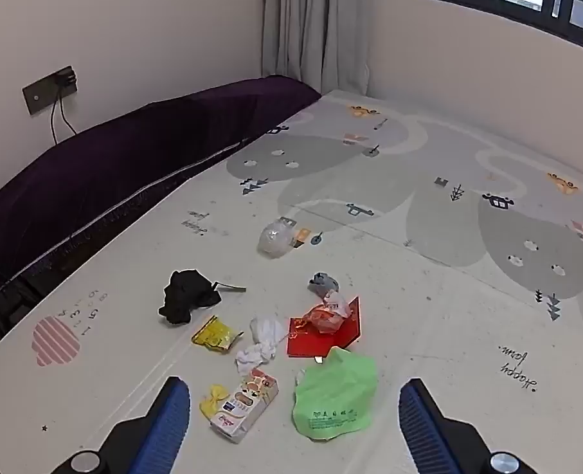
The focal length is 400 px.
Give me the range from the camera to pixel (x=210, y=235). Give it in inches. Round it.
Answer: 36 inches
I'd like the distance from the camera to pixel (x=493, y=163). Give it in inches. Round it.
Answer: 47 inches
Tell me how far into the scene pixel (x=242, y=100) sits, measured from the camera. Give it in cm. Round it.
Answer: 126 centimeters
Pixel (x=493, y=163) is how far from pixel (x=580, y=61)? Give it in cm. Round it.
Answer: 54 centimeters
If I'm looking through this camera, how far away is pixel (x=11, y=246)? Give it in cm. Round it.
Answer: 78 centimeters
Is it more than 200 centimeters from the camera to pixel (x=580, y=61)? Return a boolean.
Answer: false
